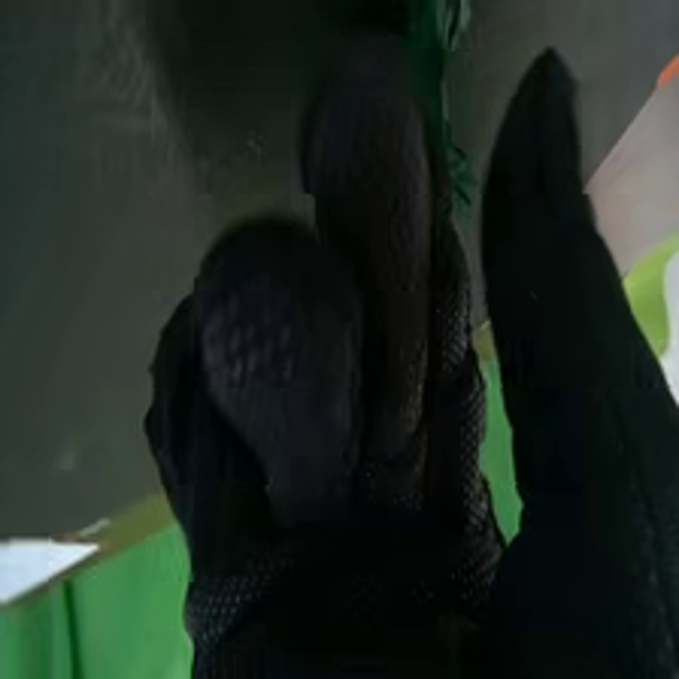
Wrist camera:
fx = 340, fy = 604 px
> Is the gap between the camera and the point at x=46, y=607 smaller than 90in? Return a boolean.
true
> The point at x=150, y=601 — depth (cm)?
118.1
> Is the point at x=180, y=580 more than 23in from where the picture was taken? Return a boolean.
true
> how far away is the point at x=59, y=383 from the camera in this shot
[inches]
6.2
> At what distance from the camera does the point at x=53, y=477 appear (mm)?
216
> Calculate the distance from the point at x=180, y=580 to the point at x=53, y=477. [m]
1.149
